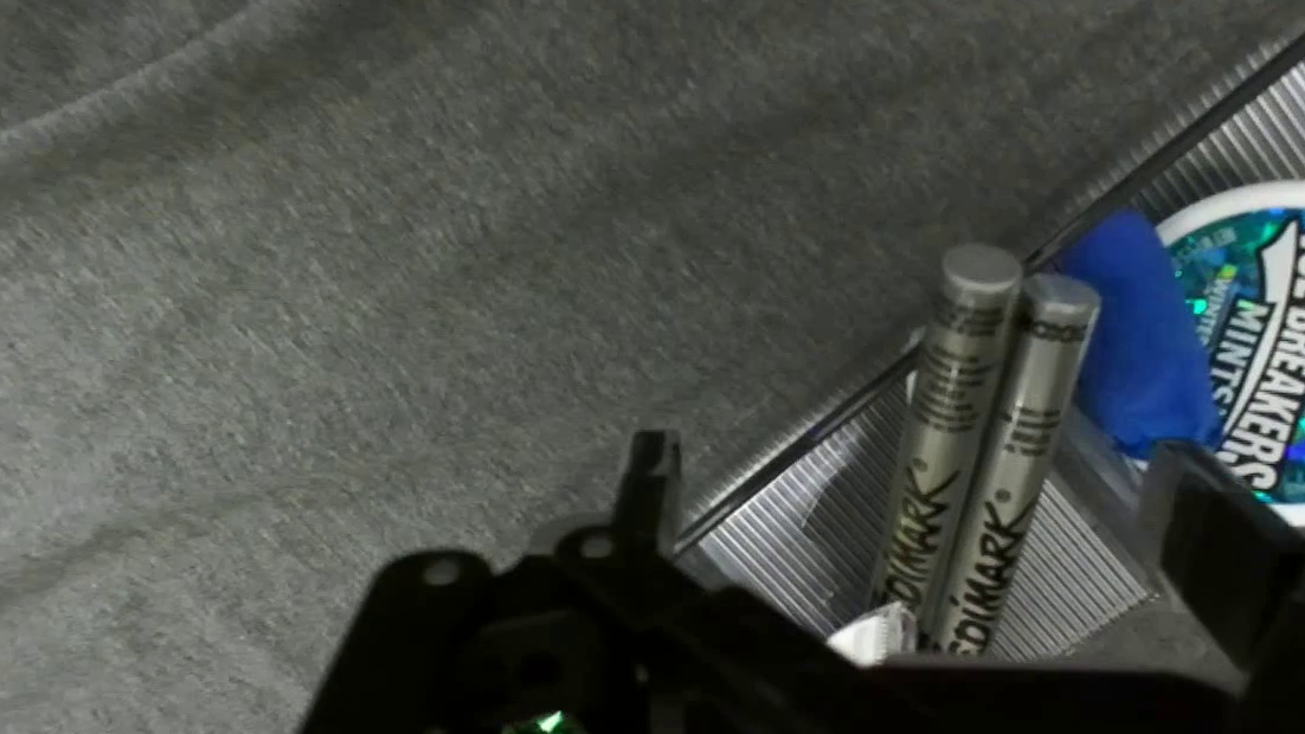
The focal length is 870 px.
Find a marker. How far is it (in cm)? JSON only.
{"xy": [1060, 302], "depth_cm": 18.0}
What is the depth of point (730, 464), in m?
0.253
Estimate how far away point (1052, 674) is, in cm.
9.5
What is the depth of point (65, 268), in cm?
24.1
